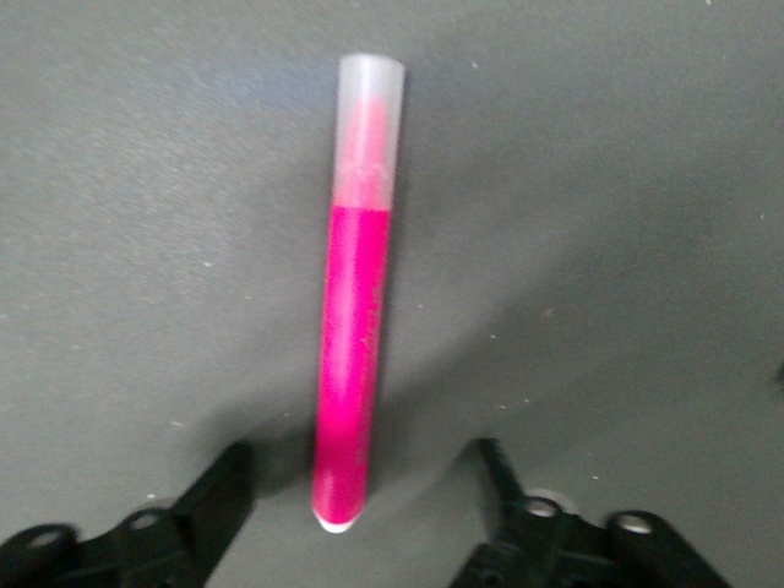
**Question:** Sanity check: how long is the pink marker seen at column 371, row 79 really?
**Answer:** 13.5 cm

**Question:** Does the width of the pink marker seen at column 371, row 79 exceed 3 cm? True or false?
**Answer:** False

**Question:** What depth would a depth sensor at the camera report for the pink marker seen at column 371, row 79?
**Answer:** 11.6 cm

